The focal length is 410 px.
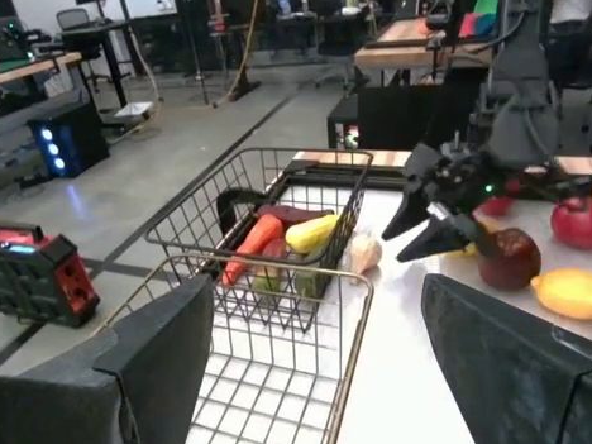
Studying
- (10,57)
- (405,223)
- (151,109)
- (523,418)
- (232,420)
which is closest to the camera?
(523,418)

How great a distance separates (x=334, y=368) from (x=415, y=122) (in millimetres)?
1673

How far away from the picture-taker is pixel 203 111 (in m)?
4.665

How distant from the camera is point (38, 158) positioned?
3.509m

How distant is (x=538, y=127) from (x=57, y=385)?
0.470 metres

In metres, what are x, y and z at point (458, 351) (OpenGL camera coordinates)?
(0.035, -0.028, -0.089)

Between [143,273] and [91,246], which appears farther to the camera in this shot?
[91,246]

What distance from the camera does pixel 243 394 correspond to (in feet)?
1.377

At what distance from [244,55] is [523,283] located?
4957 millimetres

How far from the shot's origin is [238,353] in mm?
468

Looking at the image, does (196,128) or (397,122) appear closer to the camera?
(397,122)

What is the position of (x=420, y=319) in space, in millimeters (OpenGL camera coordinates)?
(146, -115, -488)

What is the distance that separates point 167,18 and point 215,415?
5.633m

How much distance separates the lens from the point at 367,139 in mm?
2058

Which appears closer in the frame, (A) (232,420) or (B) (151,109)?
(A) (232,420)

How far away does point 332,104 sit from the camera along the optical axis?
14.085 feet

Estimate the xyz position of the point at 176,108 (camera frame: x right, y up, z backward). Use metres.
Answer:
(-1.452, 1.379, -4.906)

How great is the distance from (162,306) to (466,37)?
87.87 inches

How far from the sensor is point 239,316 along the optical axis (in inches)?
20.39

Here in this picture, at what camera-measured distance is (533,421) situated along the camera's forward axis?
0.223 ft

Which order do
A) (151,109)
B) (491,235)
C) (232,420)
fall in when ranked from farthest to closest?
(151,109)
(491,235)
(232,420)

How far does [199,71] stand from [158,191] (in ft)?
9.617

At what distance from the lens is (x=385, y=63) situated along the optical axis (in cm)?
195.9
